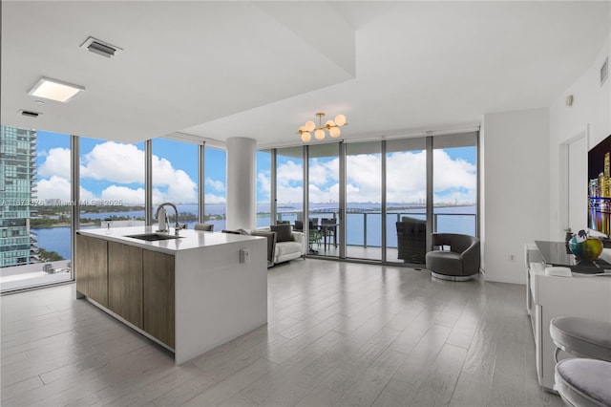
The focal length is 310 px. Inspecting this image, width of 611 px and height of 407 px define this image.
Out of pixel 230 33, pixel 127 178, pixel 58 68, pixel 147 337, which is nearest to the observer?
pixel 230 33

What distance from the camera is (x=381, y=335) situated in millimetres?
3059

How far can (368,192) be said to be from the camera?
266 inches

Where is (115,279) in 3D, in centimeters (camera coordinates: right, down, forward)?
(-203, 81, 335)

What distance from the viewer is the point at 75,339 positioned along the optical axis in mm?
2982

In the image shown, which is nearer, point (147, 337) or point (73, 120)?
point (147, 337)

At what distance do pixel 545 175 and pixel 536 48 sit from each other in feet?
8.00

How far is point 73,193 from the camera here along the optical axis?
16.8 feet

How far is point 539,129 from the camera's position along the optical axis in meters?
4.70

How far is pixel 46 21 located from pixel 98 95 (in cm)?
114

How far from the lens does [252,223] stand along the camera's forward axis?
7.01 m

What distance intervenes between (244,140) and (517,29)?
207 inches

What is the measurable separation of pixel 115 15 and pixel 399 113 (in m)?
4.14

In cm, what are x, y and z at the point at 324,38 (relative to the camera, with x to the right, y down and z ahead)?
(13, -118, 225)

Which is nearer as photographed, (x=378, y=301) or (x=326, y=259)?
(x=378, y=301)

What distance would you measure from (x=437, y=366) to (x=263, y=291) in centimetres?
175

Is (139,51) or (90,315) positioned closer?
(139,51)

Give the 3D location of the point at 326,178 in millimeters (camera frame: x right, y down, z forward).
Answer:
(495, -584, 7246)

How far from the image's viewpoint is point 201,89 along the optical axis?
2.90 meters

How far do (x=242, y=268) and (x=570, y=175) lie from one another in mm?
4310

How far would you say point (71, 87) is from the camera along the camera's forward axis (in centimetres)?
271

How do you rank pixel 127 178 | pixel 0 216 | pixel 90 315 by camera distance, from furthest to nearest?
pixel 127 178 > pixel 0 216 > pixel 90 315

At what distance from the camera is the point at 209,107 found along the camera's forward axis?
341cm
